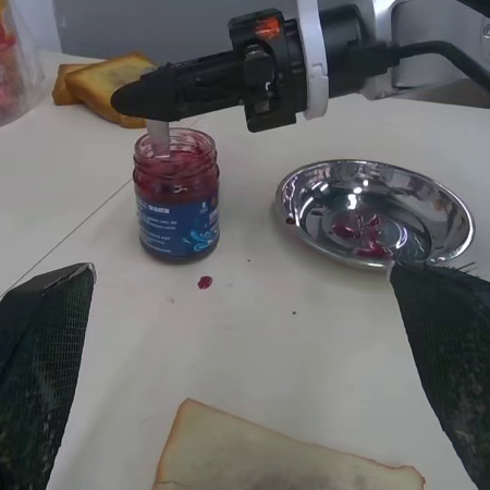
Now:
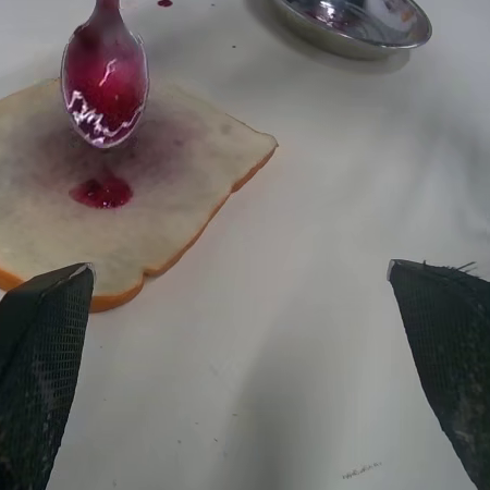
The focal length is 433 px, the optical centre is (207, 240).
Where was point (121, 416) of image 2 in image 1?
out of view
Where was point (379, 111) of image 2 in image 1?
hidden
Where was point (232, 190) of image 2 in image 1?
out of view
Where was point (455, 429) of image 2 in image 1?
on the gripper
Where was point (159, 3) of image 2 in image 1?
[200, 286]
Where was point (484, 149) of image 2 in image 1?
out of view
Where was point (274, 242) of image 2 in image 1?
out of view
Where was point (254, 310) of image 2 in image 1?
out of view
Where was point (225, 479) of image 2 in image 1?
out of view
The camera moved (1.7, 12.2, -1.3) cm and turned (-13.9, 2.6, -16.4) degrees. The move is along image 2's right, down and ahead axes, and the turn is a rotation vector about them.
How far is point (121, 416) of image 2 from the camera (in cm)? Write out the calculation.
Same point in image 1: out of view, so can't triangulate
Depth ~ 13.0 cm
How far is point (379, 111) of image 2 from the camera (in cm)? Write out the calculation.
Same point in image 1: hidden, so can't triangulate
Depth ~ 28.0 cm
